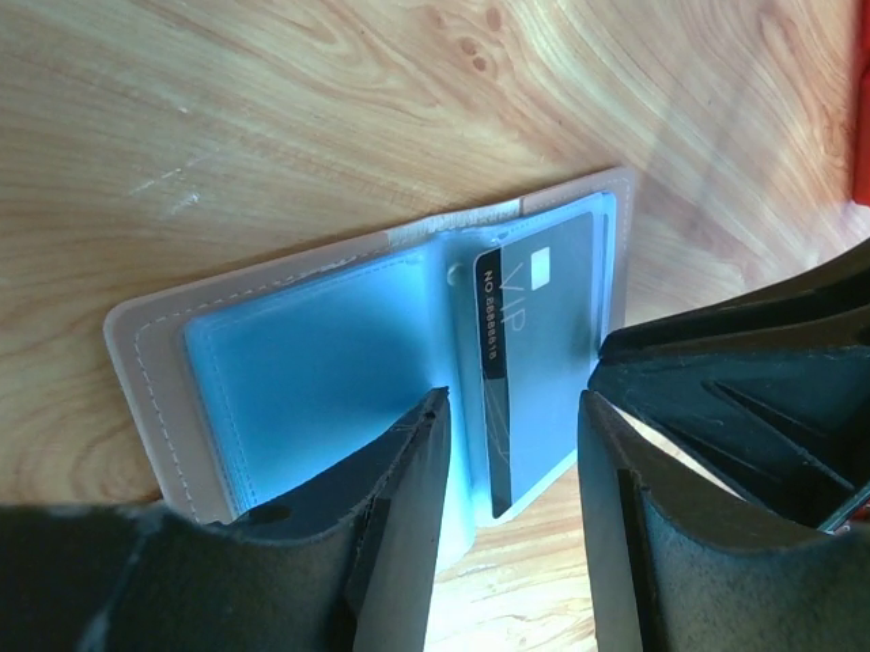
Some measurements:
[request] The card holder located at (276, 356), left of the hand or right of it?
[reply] Left
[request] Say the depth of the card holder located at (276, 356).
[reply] 12.5 cm
